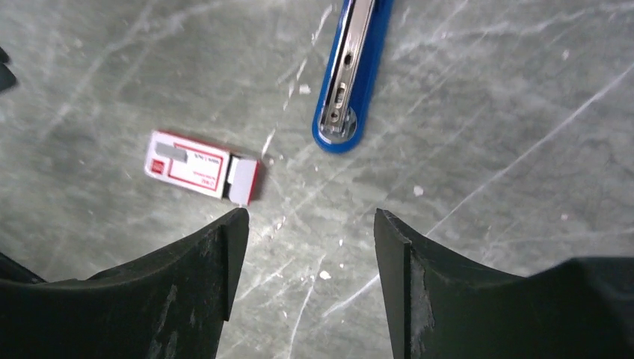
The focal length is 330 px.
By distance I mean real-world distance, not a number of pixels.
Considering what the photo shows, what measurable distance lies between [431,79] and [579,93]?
9.6 centimetres

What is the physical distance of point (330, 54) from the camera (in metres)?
0.235

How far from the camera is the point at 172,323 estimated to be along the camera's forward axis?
0.076 metres

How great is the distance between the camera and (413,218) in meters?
0.237

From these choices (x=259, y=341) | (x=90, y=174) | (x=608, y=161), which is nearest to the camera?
(x=608, y=161)

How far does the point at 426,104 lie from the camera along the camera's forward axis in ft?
0.757

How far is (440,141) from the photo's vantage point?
9.07 inches

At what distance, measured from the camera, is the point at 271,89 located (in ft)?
0.821

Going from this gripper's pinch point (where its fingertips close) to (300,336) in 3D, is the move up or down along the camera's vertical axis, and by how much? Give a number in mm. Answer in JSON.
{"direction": "down", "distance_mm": 108}

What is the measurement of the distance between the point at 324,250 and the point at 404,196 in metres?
0.073

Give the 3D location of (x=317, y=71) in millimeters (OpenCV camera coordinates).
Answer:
(-4, -80, 243)

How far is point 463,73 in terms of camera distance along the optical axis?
22.5 cm

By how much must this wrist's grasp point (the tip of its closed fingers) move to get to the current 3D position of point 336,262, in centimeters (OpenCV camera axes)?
(1.6, 4.6, 9.9)

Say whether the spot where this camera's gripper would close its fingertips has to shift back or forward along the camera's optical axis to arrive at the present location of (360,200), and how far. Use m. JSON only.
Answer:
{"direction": "forward", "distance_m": 0.093}

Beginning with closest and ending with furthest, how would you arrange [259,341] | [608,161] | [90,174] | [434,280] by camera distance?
[434,280], [608,161], [259,341], [90,174]

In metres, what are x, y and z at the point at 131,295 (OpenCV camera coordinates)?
(-0.036, 0.022, 0.061)

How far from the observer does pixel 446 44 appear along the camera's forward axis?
0.226 metres

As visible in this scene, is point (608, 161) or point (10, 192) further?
point (10, 192)

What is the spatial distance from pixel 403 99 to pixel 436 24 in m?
0.057

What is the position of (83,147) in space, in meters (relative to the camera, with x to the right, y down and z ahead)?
(-0.211, -0.027, 0.283)

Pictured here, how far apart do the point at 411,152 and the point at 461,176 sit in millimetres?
39

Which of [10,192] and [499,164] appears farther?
[10,192]

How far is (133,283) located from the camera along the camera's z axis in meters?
0.067

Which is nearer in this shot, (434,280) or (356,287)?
(434,280)

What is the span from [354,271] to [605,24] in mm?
237

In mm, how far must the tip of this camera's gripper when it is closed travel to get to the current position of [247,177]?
108

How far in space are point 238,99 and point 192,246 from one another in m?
0.180
